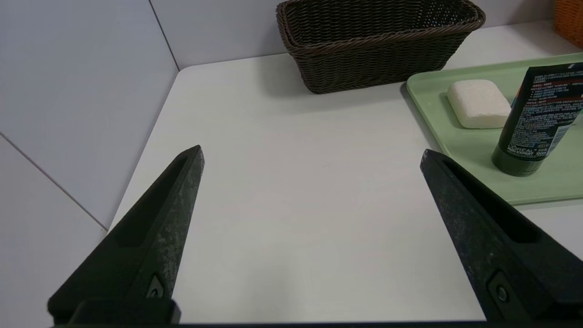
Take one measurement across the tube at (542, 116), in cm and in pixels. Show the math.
Actual size ≈ 12.3 cm
Opposite edges: (516, 175), (566, 64)
Size in the image = √((566 - 516)² + (175 - 64)²) = 122 px
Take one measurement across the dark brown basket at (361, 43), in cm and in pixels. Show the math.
Actual size ≈ 26.4 cm
Opposite edges: (285, 46), (458, 46)
Size in the image = 458 - 285 = 173 px
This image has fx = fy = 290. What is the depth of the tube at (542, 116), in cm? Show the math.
Depth = focal length × actual size / size in the image = 290 × 12.3 / 122 = 29.2 cm
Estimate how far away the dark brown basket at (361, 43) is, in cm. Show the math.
Depth = focal length × actual size / size in the image = 290 × 26.4 / 173 = 44.3 cm
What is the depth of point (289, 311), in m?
0.267
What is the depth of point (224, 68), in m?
0.614
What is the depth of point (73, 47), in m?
0.338
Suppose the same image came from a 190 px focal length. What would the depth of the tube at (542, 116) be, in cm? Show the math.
Depth = focal length × actual size / size in the image = 190 × 12.3 / 122 = 19.2 cm
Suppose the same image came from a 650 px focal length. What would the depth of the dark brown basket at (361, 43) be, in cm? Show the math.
Depth = focal length × actual size / size in the image = 650 × 26.4 / 173 = 99.2 cm
